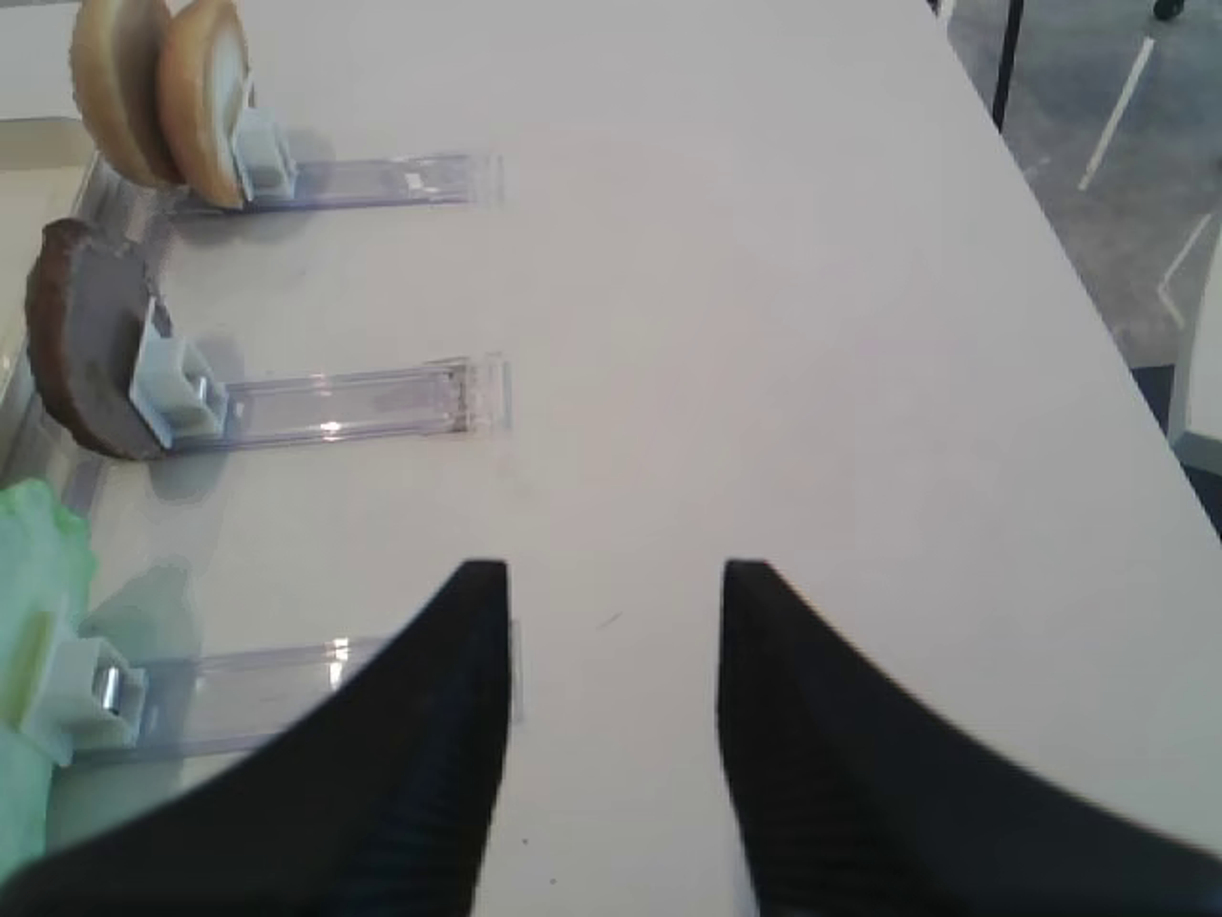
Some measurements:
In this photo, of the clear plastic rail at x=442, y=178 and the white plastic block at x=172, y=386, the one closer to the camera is the white plastic block.
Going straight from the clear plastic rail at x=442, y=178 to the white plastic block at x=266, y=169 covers 8.6cm.
